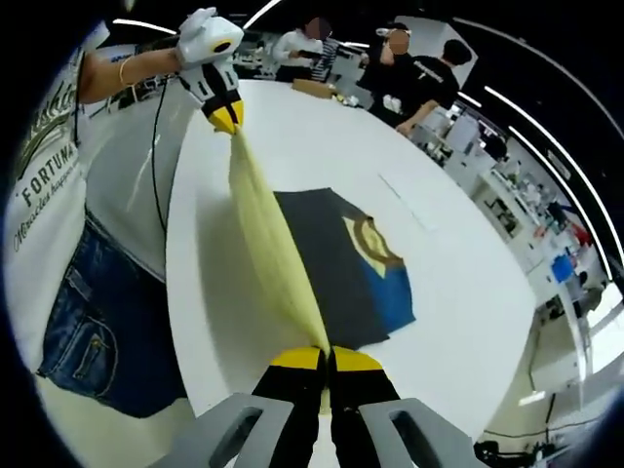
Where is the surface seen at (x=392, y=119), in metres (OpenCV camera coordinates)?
(0.499, -0.937, 1.198)

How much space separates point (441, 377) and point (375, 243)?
0.930 feet

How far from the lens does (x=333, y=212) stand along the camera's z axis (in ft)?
1.332

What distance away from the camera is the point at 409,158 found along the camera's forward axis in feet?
2.735

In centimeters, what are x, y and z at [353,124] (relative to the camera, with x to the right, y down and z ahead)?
(15.8, -64.5, 90.5)

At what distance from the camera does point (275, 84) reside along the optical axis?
1.245m

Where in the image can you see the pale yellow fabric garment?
(268, 244)

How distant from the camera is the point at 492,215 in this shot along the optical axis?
10.792ft

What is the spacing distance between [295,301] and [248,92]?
4.404 feet

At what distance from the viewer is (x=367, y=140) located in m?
0.785

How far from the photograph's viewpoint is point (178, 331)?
0.661 feet

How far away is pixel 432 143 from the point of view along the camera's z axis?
254.9 centimetres

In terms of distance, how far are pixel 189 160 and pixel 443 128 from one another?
8.996 ft

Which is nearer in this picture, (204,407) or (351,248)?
(204,407)

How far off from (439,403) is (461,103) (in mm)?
6298

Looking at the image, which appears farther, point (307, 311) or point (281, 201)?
point (281, 201)

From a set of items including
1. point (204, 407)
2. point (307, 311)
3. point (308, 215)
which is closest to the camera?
point (307, 311)

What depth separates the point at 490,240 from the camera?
64.4cm
